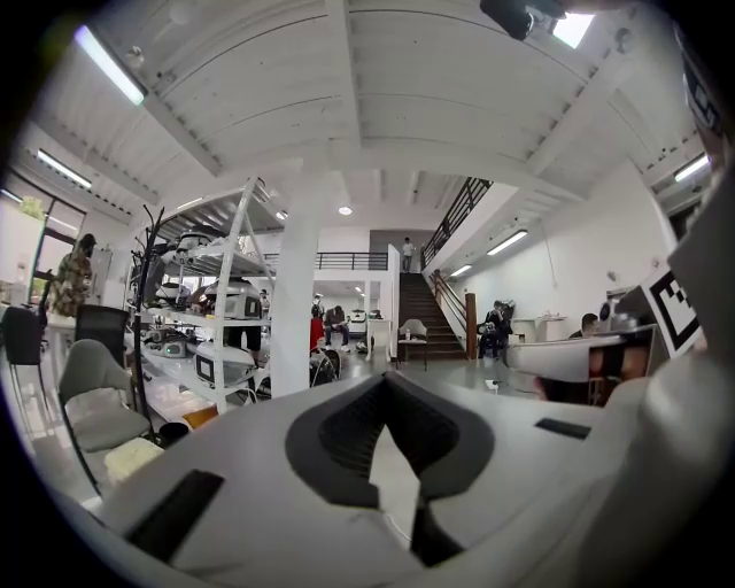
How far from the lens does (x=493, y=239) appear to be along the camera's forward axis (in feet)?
10.559

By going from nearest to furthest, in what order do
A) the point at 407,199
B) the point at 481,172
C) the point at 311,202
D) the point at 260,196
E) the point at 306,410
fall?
the point at 306,410 → the point at 260,196 → the point at 311,202 → the point at 481,172 → the point at 407,199

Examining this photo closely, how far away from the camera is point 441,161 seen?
136.5cm

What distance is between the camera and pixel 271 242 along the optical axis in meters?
5.801

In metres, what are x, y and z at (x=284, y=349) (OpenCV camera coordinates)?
(-0.627, 0.414, 1.067)

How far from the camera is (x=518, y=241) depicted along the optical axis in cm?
290.0

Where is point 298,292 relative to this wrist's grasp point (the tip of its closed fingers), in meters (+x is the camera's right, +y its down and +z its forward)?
(-0.561, -0.032, 1.056)

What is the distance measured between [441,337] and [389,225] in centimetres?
484.1

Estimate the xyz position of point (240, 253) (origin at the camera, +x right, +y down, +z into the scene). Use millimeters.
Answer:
(-796, -212, 858)

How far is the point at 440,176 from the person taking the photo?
16.553 ft

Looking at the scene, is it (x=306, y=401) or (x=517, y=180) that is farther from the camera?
(x=517, y=180)

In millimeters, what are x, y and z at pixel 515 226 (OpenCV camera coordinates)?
(2558, -1153, 2599)

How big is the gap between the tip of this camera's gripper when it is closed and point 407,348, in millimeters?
2921

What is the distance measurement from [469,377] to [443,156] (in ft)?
8.216

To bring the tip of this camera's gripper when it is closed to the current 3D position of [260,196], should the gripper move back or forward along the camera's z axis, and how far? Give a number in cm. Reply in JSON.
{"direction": "forward", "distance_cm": 83.2}

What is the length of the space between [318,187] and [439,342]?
3188 mm

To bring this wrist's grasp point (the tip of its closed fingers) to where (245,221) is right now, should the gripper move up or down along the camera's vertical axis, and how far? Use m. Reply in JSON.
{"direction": "up", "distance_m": 0.457}

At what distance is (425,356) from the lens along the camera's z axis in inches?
105.08

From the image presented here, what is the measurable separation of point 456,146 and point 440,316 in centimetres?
345.4

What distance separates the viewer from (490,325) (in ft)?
9.806

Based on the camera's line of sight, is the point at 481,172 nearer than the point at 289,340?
No

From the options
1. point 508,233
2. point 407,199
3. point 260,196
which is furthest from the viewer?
point 407,199

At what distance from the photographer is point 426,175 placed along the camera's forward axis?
5.071 meters

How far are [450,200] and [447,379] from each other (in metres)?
6.343

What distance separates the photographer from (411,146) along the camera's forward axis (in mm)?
1354

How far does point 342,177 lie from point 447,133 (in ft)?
15.464
